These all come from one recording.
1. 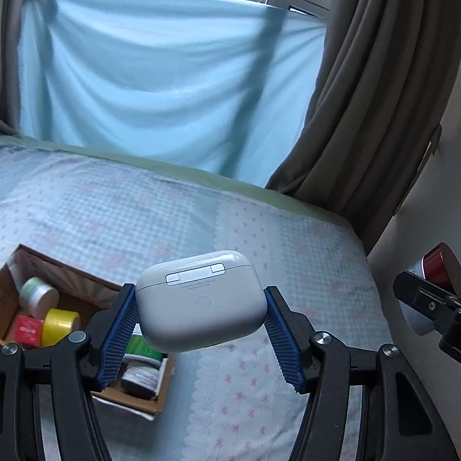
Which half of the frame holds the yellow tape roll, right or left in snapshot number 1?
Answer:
left
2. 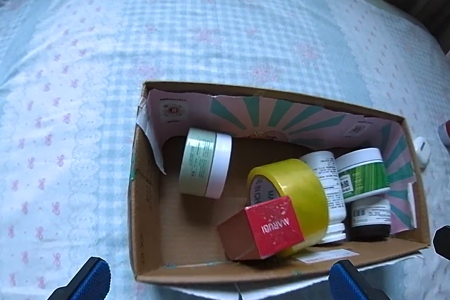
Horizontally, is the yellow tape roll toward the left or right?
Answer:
right
